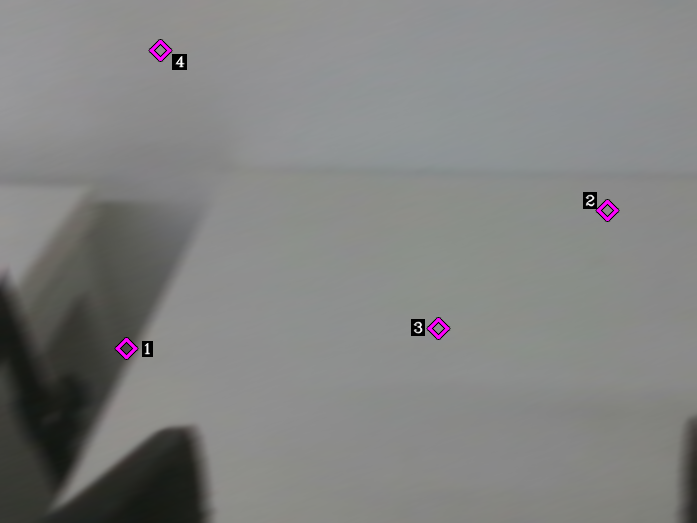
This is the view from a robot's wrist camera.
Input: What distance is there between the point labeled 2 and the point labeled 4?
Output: That's roughly 0.366 m.
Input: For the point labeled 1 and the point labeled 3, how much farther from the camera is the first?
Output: Something like 0.309 m.
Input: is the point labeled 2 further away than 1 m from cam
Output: No.
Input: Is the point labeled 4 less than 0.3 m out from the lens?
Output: No.
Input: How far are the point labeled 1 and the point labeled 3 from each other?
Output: Approximately 0.413 m.
